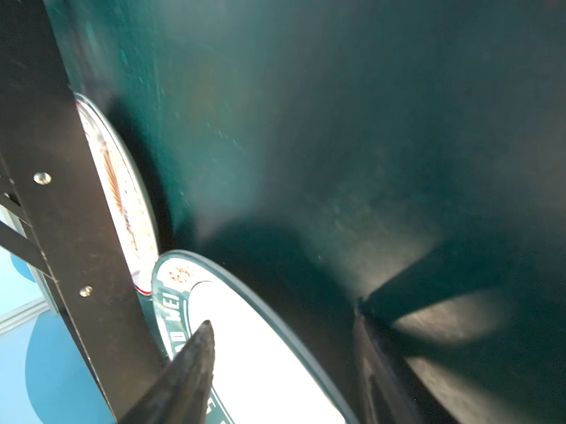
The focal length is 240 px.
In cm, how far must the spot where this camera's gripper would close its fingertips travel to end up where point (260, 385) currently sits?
7.9

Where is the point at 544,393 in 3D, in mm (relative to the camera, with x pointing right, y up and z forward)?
(68, -44, 67)

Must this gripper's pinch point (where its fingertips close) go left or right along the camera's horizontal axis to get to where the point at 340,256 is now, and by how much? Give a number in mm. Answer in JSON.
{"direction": "right", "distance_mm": 24}

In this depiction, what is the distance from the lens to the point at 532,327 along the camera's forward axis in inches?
2.48

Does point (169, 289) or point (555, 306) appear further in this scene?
point (169, 289)

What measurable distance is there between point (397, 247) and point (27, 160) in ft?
0.779

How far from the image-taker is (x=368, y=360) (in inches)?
2.85

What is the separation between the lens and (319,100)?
0.077 metres

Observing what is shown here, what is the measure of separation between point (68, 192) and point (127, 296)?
105mm

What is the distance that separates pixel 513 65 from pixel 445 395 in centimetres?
9.4

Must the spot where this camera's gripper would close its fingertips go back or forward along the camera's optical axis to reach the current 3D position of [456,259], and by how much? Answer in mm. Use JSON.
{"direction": "back", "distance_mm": 30}

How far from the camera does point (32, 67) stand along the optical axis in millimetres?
160

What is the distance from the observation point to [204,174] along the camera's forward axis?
0.133 metres

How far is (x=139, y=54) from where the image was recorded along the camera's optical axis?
0.135 meters

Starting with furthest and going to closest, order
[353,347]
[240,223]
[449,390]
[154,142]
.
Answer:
[154,142] → [240,223] → [353,347] → [449,390]

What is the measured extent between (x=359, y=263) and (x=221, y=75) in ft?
0.302

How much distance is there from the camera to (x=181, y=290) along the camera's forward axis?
6.43 inches

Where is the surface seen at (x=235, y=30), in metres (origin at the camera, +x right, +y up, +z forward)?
(-0.018, 0.066, 0.088)

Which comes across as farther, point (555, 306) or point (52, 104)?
point (52, 104)

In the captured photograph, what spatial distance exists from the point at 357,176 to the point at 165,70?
11.7 centimetres

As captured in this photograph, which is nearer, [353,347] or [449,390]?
[449,390]

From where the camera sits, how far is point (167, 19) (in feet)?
0.360

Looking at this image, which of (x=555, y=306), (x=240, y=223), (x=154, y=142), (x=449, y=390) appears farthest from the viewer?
(x=154, y=142)

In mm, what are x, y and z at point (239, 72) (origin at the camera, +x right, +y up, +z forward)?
(-18, 53, 93)

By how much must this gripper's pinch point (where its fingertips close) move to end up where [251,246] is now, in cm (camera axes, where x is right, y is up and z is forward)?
(-1.4, 2.7, 2.9)

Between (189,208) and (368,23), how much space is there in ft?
0.449

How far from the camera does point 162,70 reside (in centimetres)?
12.6
